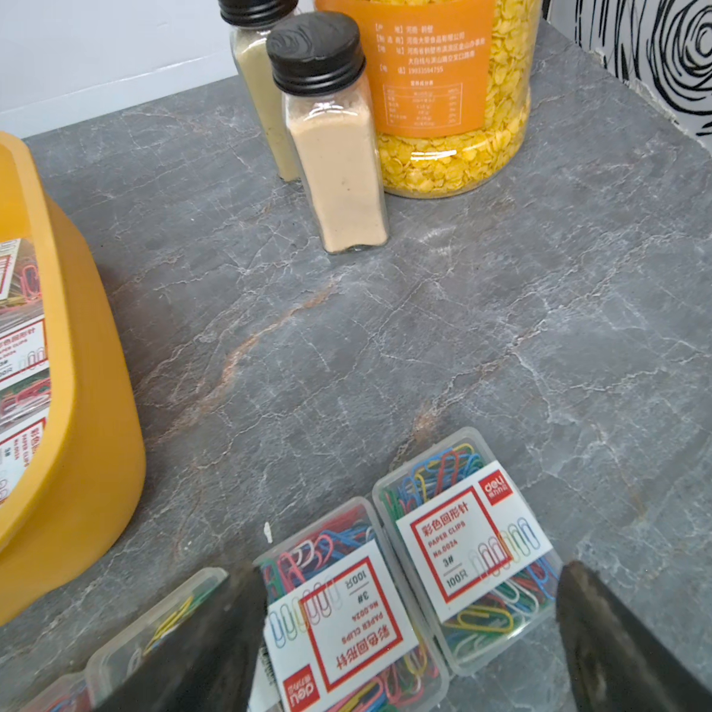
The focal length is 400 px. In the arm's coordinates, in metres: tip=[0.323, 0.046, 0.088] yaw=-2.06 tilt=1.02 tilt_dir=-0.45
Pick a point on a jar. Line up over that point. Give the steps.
Jar: pixel (313, 45)
Going straight down, the gripper lands at: (424, 595)
Gap right in the image: about -0.041 m
Gap up in the image: about 0.186 m
Image right, in the arm's axes = (cos(yaw), sin(yaw)) = (cos(-2.06), sin(-2.06)) = (-0.470, -0.883)
Image up, in the arm's axes = (-sin(yaw), cos(yaw)) = (0.883, -0.470)
Move = gap right * image right + gap up * image up = -0.041 * (-0.470, -0.883) + 0.186 * (0.883, -0.470) = (0.184, -0.051) m
Goal = tip + move = (0.323, 0.046) + (0.184, -0.051) = (0.507, -0.005) m
Length of the move = sqrt(0.184^2 + (-0.051)^2) = 0.191 m
Lined up to begin with (within 0.02 m)? 0.191 >= 0.02, so no
